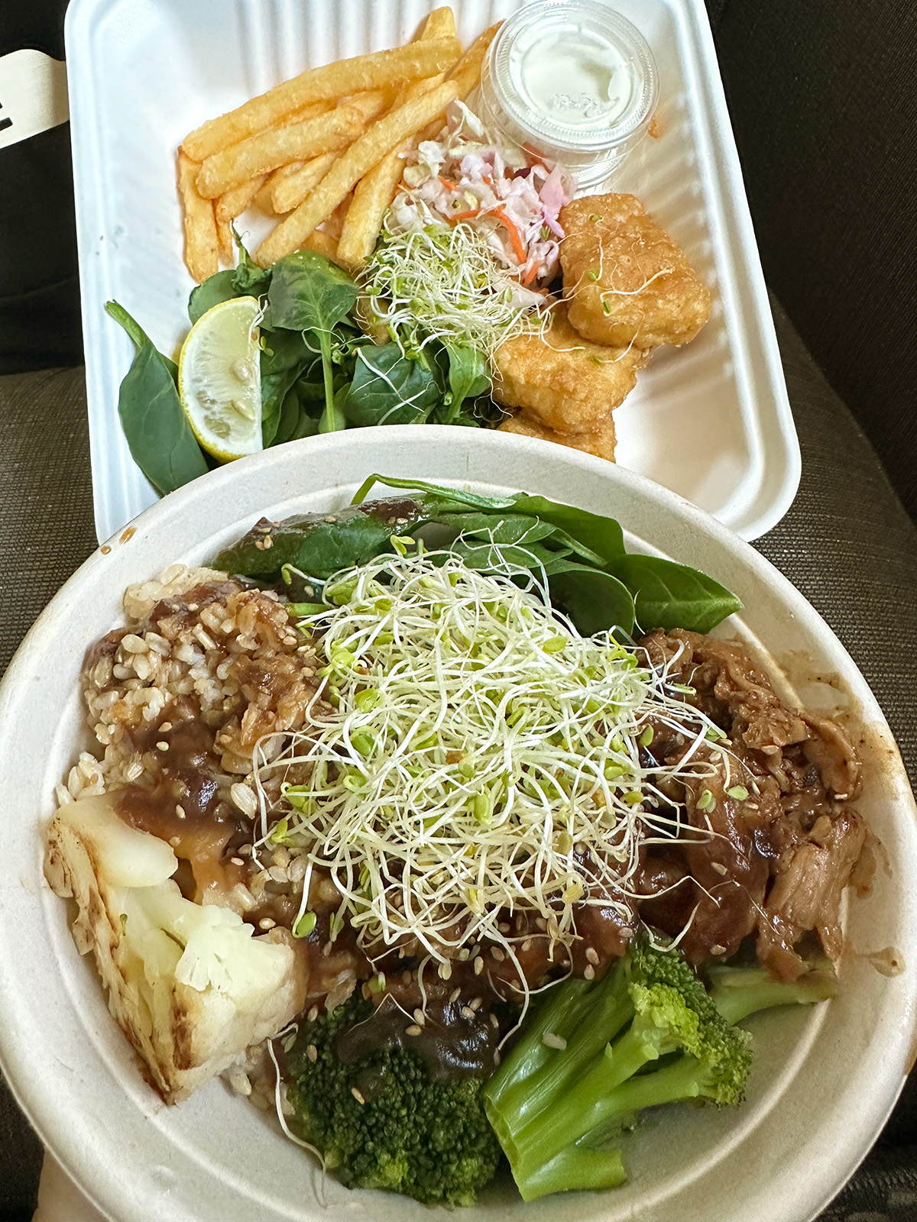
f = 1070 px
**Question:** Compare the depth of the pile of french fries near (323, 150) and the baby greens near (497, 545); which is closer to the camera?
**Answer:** the baby greens

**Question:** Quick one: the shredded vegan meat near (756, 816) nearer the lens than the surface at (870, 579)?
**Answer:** yes

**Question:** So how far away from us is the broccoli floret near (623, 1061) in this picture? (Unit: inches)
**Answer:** about 9.0 inches

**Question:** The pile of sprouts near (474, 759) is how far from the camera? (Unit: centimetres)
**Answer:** about 24.4 centimetres

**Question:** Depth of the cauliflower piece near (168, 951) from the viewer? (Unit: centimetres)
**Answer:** about 22.5 centimetres

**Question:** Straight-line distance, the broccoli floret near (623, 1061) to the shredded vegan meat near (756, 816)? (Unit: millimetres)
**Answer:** about 62 millimetres

